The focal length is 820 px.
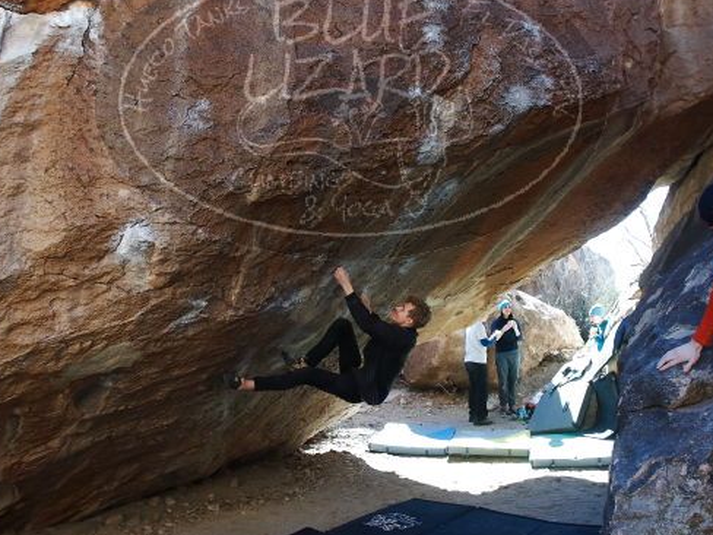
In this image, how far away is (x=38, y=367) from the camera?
3.54 meters

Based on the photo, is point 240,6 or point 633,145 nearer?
point 240,6

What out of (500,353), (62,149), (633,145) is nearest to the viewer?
(62,149)

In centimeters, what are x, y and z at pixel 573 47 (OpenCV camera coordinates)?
(103, -105, 388)

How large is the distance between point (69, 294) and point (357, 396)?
66.6 inches

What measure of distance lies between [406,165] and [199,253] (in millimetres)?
1031

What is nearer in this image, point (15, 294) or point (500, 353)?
point (15, 294)

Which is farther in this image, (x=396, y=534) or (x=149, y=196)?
(x=396, y=534)

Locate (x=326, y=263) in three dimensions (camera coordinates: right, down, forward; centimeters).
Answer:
(-15, -2, 409)

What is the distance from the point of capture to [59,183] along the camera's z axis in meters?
3.22

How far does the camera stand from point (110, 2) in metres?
3.20

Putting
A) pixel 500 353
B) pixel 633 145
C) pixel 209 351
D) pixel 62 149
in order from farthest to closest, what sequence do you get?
1. pixel 500 353
2. pixel 633 145
3. pixel 209 351
4. pixel 62 149

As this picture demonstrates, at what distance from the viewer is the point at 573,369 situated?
9.14 metres

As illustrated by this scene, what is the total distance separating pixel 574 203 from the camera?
5284 mm

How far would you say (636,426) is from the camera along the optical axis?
10.9ft

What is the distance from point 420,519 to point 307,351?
1242 mm

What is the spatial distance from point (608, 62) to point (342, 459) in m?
3.99

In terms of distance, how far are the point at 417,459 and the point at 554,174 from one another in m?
3.42

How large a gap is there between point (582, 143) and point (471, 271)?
1416mm

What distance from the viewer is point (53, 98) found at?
3.16m

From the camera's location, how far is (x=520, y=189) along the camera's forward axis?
449 centimetres

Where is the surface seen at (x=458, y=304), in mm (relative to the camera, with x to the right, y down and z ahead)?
(789, 289, 6352)

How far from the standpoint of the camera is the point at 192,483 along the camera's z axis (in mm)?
5544
